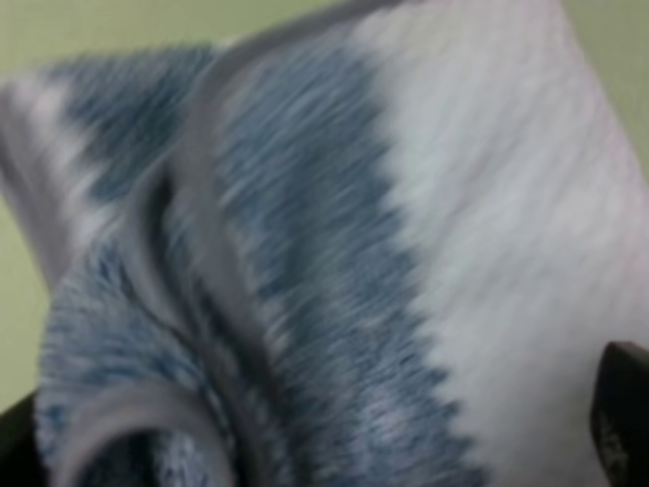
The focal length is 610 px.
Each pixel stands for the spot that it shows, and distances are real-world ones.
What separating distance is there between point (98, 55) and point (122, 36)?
0.011m

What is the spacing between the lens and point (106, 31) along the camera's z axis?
0.721 ft

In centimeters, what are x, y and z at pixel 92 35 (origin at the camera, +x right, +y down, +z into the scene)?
(-8.1, -7.3, 22.0)

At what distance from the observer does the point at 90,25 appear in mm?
220

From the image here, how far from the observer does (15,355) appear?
21.1cm

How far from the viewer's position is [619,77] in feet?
0.723

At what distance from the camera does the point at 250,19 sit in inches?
8.69

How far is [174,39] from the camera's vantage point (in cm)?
22.0

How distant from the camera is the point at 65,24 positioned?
22.0 cm

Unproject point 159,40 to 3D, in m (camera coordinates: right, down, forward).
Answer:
(-0.058, -0.071, 0.220)

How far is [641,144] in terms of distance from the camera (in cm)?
21.7

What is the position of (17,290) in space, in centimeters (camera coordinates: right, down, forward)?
(-10.5, 1.7, 21.3)

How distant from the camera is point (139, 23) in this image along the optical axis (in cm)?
22.0
